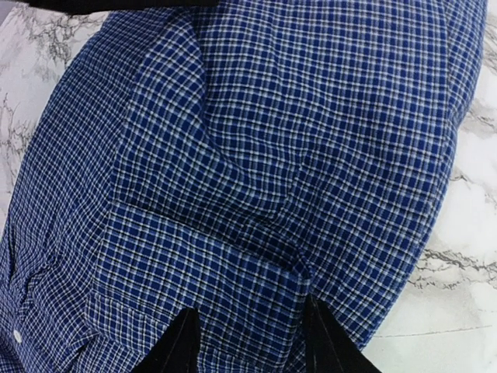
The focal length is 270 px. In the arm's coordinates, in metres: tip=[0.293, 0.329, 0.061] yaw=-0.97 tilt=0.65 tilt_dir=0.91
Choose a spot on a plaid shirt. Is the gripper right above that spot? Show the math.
Plaid shirt: pixel (235, 159)
Where the gripper would land: (251, 310)
Offset right in the image ≈ -0.009 m
Offset up in the image ≈ 0.069 m
Image right, in the arm's axes = (cos(yaw), sin(yaw)) = (cos(-0.97), sin(-0.97)) = (0.565, -0.825)
Image up, in the arm's axes = (-sin(yaw), cos(yaw)) = (0.825, 0.565)
Move = offset right · image right + offset up · image up = -0.009 · (0.565, -0.825) + 0.069 · (0.825, 0.565) = (0.052, 0.046) m
New position = tip + move = (0.293, 0.329) + (0.052, 0.046) = (0.345, 0.375) m
Distance to move = √(0.052² + 0.046²) = 0.069 m
Lined up (within 0.02 m)? 0.069 ≥ 0.02, so no
